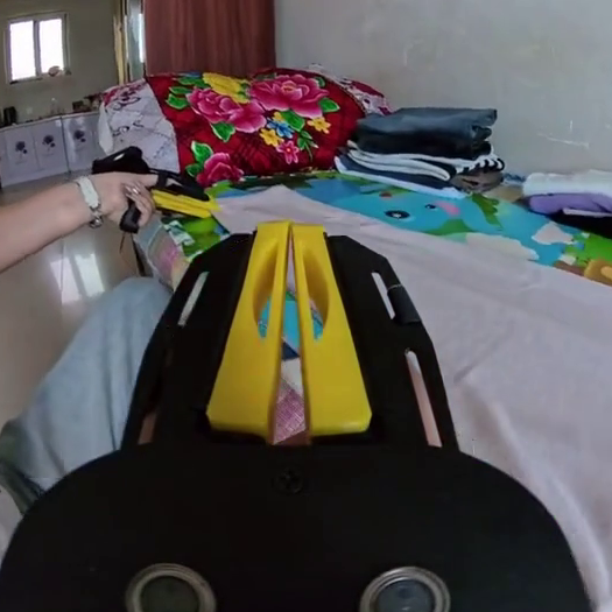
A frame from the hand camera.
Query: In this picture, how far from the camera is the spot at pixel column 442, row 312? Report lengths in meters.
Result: 0.309 m
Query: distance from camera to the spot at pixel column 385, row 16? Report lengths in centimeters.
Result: 96.2 cm
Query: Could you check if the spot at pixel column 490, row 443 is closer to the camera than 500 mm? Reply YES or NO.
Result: YES
